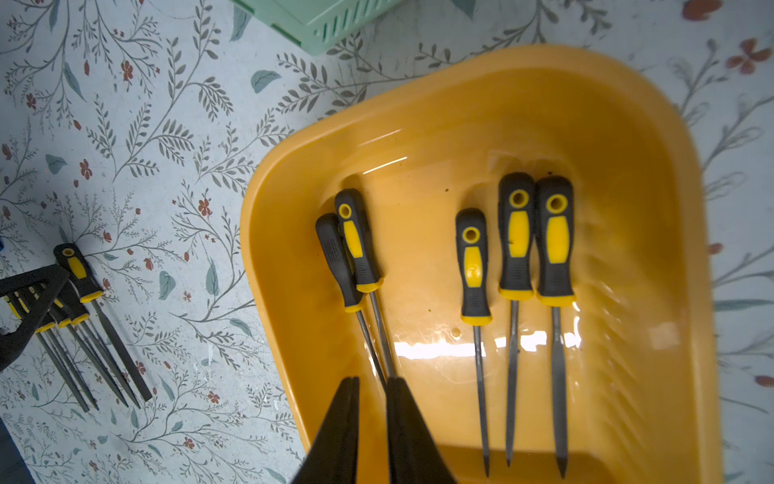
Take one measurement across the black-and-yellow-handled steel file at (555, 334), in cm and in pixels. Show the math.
Physical size ~ 16.6 cm
Opposite edges: (554, 176), (557, 464)
Size in the image = sqrt((557 - 554)**2 + (464 - 176)**2) = 288 px
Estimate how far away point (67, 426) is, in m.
0.40
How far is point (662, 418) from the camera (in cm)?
10.3
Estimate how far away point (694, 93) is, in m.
0.12
